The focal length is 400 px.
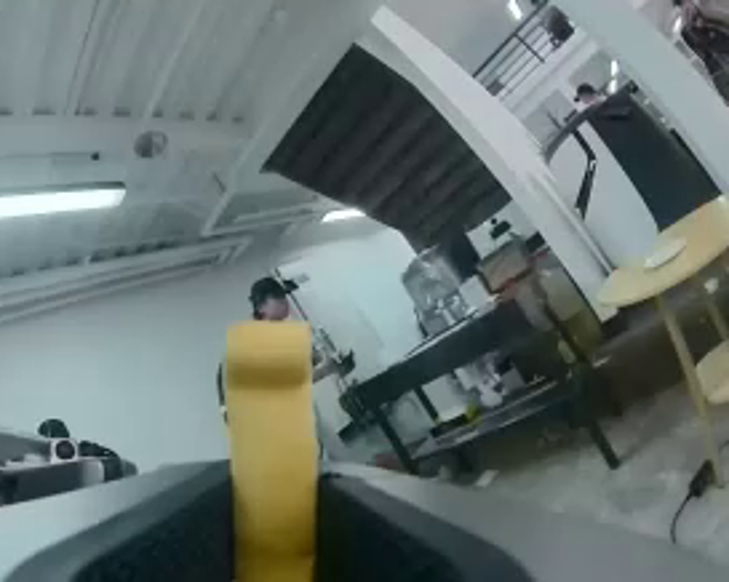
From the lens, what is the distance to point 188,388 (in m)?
3.14

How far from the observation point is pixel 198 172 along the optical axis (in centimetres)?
289.4

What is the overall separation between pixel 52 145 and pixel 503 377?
110.49 inches

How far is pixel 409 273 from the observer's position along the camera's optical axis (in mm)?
3459

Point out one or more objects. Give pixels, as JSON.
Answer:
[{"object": "bread", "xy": [273, 505]}]

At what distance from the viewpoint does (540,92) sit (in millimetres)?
6240

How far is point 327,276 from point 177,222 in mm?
2137

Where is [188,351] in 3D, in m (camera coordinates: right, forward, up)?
(-1.529, 3.308, -0.552)

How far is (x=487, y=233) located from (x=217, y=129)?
2.04 meters

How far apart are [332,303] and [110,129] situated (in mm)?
3358

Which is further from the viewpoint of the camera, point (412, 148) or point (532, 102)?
point (532, 102)

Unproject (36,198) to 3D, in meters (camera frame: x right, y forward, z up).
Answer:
(-1.637, 1.573, 0.457)

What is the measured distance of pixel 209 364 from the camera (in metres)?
3.39

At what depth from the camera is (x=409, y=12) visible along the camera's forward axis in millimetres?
5947

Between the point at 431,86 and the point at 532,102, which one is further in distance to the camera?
the point at 532,102

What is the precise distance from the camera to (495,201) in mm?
2924

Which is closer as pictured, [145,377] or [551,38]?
[145,377]

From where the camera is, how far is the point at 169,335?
3263 millimetres
